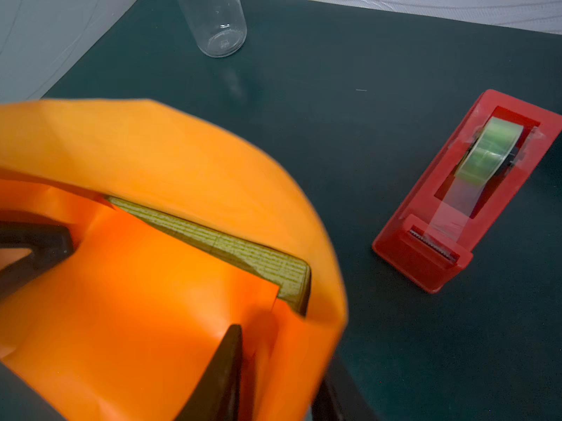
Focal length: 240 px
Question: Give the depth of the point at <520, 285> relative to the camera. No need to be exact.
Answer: 204 mm

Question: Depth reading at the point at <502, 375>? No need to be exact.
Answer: 185 mm

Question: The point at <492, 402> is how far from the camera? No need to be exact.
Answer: 181 mm

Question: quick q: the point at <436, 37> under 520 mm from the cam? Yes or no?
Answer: yes

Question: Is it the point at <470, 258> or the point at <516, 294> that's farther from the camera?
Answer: the point at <516, 294>

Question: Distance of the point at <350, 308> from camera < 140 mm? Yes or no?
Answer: no

